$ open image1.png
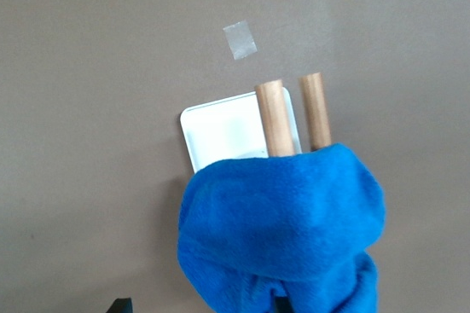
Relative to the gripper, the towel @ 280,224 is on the right.
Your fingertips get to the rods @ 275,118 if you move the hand 3.8 centimetres to the right, 9.7 centimetres up and 2.1 centimetres forward.
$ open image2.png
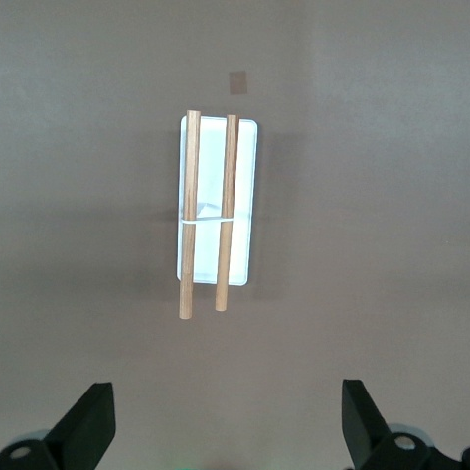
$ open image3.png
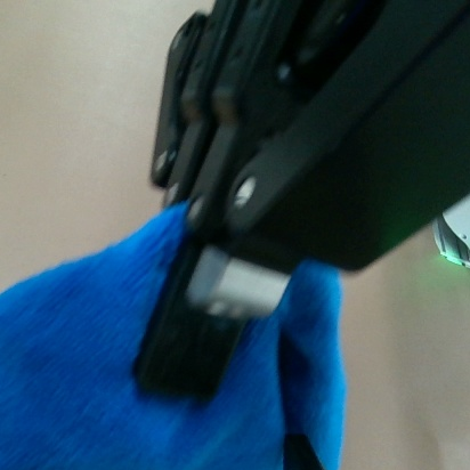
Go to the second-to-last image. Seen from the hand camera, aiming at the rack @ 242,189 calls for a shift up.
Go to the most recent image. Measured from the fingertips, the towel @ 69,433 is 6.8 centimetres away.
